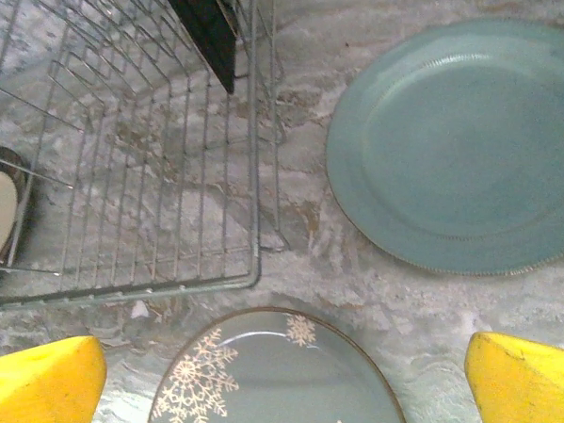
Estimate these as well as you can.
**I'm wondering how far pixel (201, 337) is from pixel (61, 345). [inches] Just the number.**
9.7

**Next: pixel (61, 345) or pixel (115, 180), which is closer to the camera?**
pixel (61, 345)

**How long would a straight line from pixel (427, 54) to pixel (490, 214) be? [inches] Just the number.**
6.1

